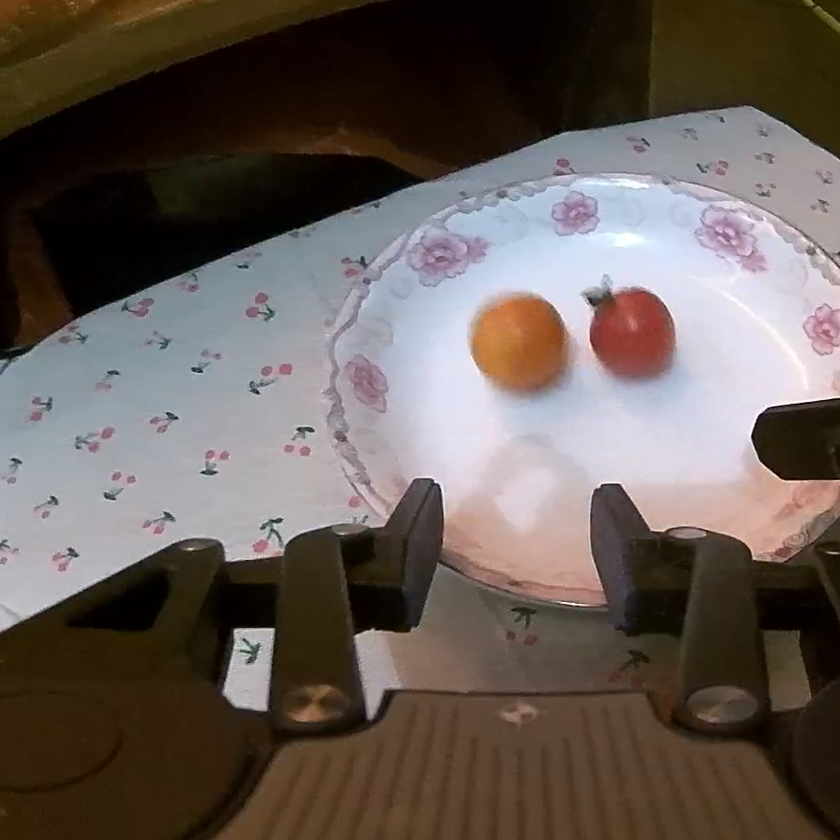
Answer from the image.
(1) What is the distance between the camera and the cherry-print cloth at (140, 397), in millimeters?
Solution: 256 mm
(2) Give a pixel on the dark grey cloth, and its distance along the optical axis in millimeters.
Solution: I don't see the dark grey cloth anywhere in the frame.
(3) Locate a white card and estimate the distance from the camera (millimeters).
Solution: I can't tell, because I don't see any white card.
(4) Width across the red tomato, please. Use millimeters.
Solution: 29 mm
